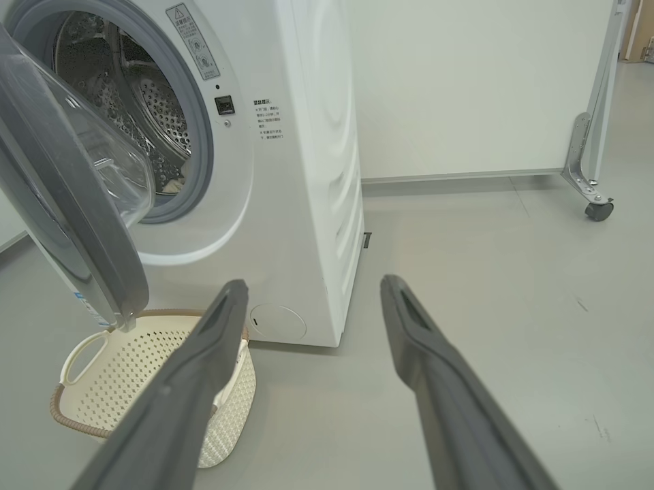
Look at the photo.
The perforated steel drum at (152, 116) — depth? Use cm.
About 76.3 cm from the camera.
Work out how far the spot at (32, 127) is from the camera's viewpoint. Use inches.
Looks like 8.5 in.
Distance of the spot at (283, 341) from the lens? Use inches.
Looks like 26.1 in.
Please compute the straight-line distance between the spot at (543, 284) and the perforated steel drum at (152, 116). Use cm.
I'd say 96.0 cm.
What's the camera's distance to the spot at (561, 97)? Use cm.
Roughly 92.1 cm.
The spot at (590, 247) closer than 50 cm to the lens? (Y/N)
N.
